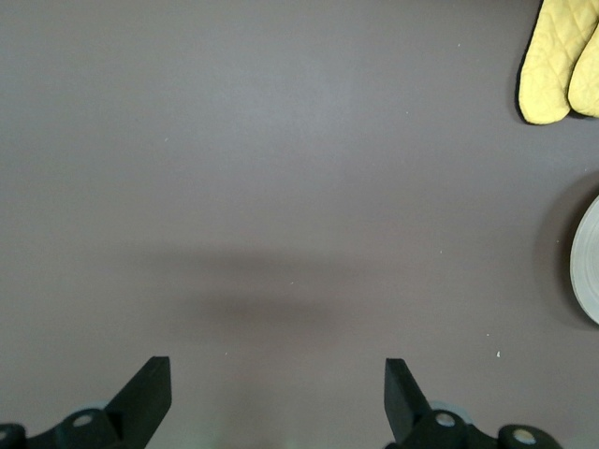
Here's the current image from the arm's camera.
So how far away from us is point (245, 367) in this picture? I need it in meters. 0.615 m.
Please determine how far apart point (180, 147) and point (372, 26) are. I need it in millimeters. 342 mm.
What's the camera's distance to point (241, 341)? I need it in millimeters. 607 mm.
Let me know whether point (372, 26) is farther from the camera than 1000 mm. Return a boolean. False
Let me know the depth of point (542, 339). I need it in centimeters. 65.0 cm.
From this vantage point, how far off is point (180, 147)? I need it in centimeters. 54.8 cm.
